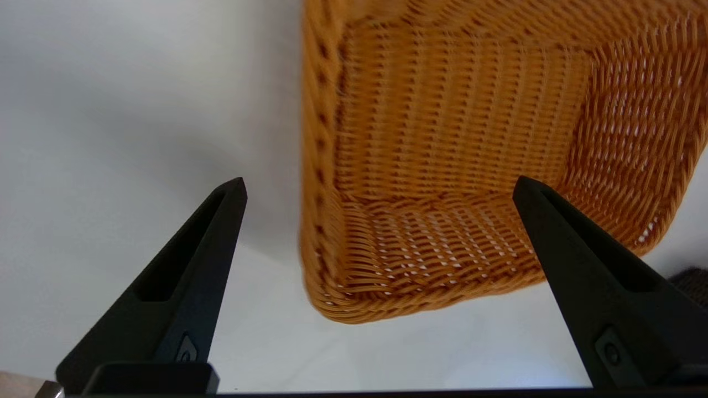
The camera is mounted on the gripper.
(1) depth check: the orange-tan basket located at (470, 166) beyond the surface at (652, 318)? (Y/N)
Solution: Y
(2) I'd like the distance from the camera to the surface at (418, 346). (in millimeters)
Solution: 351
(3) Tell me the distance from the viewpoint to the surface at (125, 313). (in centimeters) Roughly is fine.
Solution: 7
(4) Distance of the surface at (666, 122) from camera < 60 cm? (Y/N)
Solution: Y
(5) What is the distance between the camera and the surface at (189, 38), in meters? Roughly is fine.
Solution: 0.20
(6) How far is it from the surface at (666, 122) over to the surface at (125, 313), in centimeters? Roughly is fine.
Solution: 34
